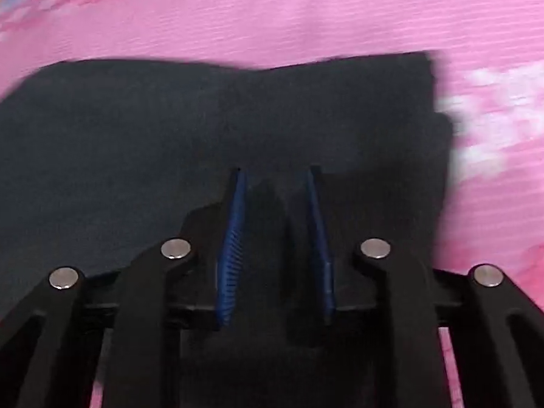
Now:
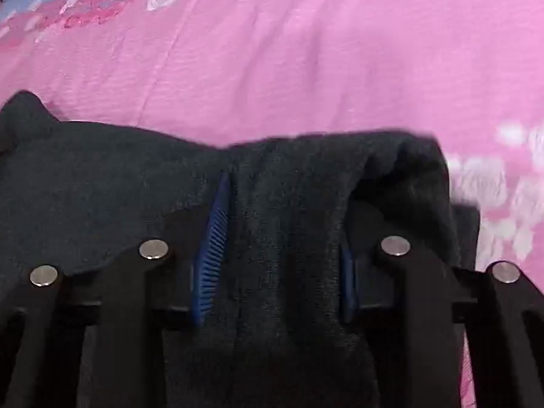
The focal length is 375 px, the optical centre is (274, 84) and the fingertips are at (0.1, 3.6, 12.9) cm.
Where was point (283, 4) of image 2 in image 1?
out of view
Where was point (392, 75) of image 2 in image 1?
[380, 33]
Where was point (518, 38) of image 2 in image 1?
[495, 2]
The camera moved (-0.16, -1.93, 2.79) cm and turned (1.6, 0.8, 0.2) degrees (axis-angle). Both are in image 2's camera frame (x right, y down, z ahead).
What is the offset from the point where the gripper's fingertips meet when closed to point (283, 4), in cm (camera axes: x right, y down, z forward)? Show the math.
In image 1: out of view, so can't triangulate
Depth by eye ≈ 26.4 cm
Right of the camera = (x − centre x) × depth ÷ focal length = (283 − 274) × 26.4 ÷ 375 = 0.6 cm
Down from the camera = (y − centre y) × depth ÷ focal length = (4 − 84) × 26.4 ÷ 375 = -5.6 cm
Offset = (right, down, depth) − fingertips = (0.6, -5.6, 26.4) − (0.1, 3.6, 12.9) = (0.5, -9.2, 13.5) cm
Between the fingers? no
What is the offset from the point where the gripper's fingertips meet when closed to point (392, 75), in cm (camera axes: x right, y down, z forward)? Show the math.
In image 1: (380, 33)
Lens distortion: small
Without the rotation = (380, 33) rotated by (-1.6, -0.8, -0.2) degrees = (374, 43)
Parallax in y = 43 − 75 = -32 px
Pixels from centre = 43 − 84 = -41 px
Depth = (focal length × move down − pixels from centre × move ahead) ÷ parallax = (375 × (-1.93) − (-41) × 2.79) ÷ (-32) = (-723.75 − (-114.39)) ÷ (-32) = -609.36 ÷ (-32) = 19.0 cm
Right of the camera ≈ 6.2 cm
Down from the camera ≈ -0.5 cm
Offset = (right, down, depth) − fingertips = (6.2, -0.5, 19.0) − (0.1, 3.6, 12.9) = (6.1, -4.1, 6.1) cm
Between the fingers? no
